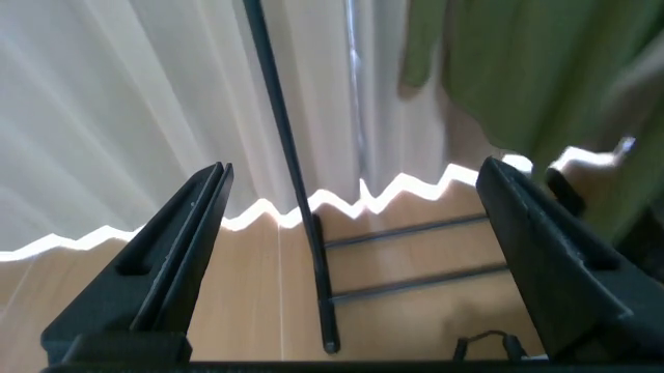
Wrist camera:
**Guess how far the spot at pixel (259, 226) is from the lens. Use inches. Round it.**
42 inches.

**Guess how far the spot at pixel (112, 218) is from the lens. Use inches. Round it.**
39 inches.

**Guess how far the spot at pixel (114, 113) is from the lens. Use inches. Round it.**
29 inches.

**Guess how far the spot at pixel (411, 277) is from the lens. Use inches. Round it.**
35 inches.

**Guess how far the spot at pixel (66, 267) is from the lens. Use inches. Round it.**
41 inches.

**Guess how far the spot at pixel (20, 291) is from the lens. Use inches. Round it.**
40 inches.

